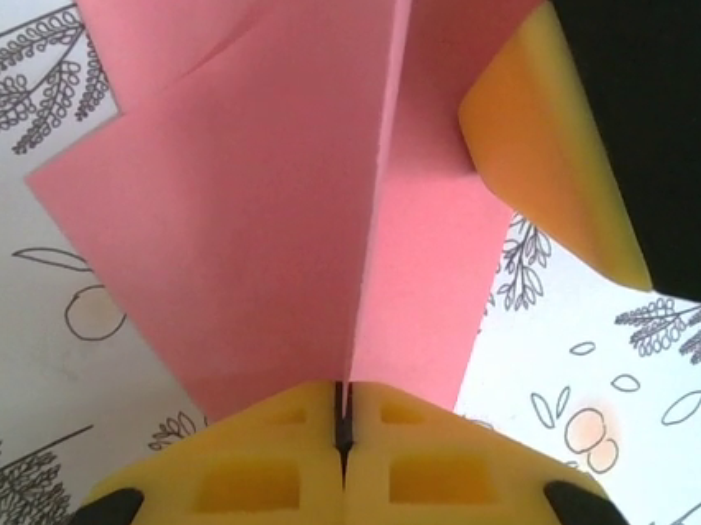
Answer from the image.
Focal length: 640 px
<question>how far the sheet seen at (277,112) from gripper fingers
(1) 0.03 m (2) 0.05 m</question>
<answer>2</answer>
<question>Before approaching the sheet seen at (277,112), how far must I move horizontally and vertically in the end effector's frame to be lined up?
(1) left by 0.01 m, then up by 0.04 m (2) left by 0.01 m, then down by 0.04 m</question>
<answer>1</answer>
